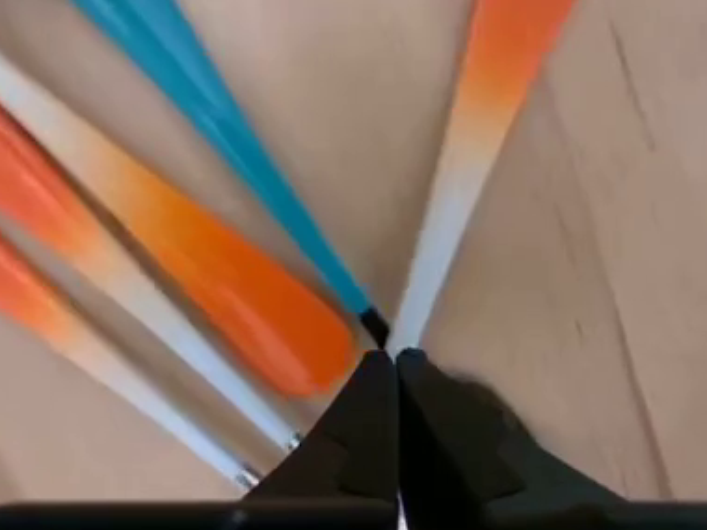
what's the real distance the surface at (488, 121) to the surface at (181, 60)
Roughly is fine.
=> Roughly 2 inches.
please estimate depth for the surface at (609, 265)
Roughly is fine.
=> Roughly 5 inches.
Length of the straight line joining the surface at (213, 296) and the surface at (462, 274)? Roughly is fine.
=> Roughly 2 inches.
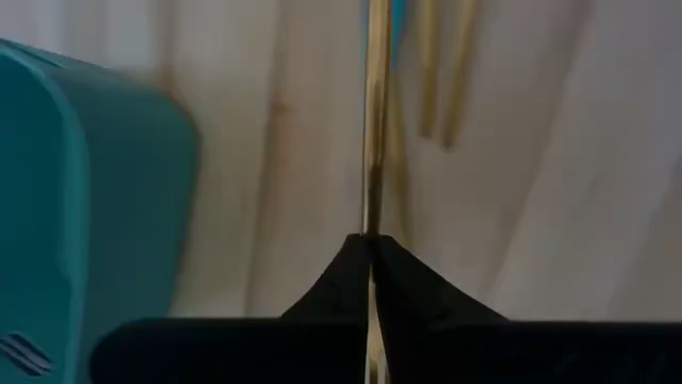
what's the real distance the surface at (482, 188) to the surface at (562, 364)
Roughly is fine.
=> Roughly 5 inches.
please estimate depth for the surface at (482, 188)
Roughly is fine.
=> Roughly 6 inches.
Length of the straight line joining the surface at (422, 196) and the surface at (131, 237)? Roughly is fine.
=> Roughly 6 inches.
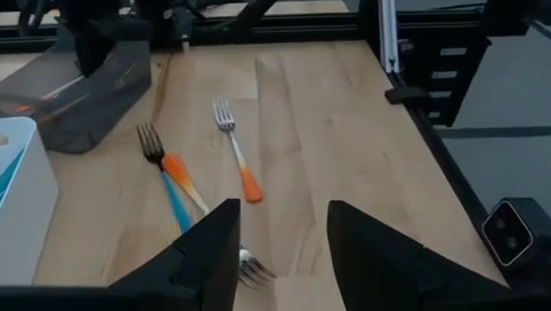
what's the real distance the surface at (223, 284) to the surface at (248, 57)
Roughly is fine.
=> Roughly 22 inches.
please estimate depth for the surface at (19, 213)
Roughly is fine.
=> Roughly 11 inches.
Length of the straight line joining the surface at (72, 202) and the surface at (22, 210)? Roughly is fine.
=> Roughly 3 inches.
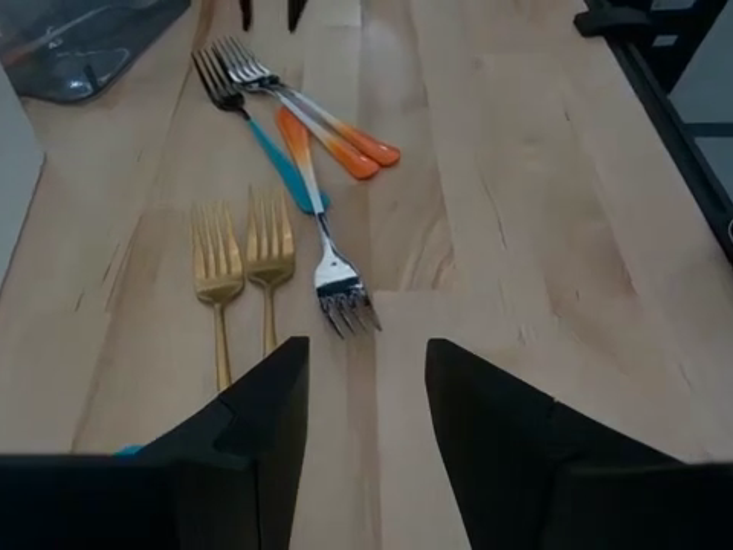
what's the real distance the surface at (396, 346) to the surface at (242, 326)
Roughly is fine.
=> Roughly 3 inches.
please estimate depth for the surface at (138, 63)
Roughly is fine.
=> Roughly 15 inches.
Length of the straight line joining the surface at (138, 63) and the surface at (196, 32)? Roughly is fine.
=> Roughly 2 inches.
